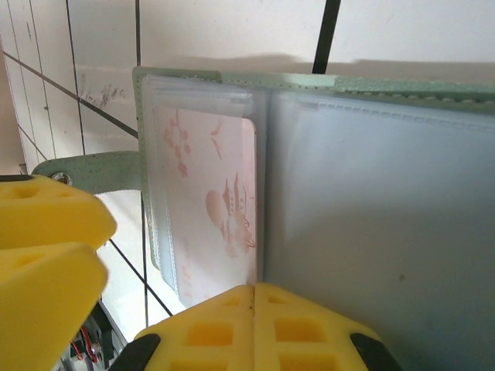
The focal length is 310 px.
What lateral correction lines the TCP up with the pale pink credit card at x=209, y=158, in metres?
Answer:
0.014 m left, roughly.
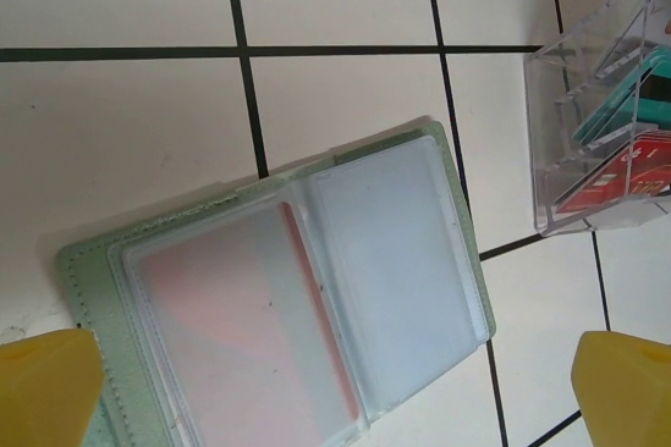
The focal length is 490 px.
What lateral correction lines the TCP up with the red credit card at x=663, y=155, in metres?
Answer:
0.162 m right, roughly.
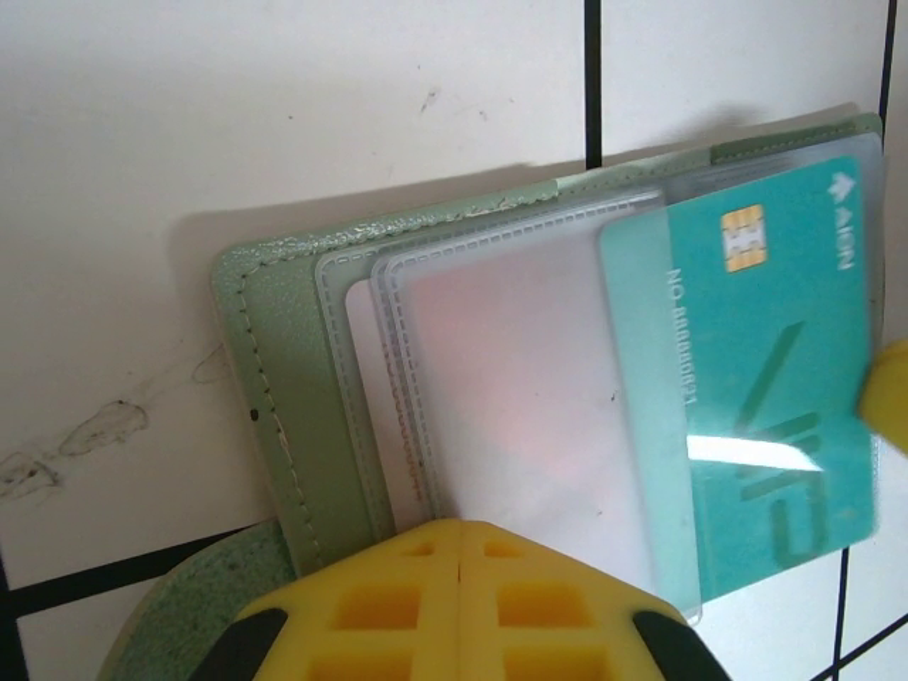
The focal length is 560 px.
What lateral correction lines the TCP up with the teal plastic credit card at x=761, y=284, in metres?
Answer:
0.057 m right, roughly.
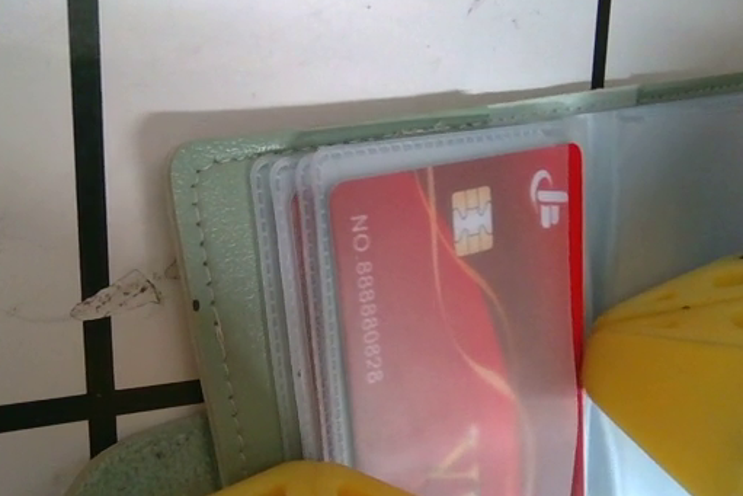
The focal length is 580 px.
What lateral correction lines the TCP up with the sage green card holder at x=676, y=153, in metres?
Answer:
0.080 m right, roughly.
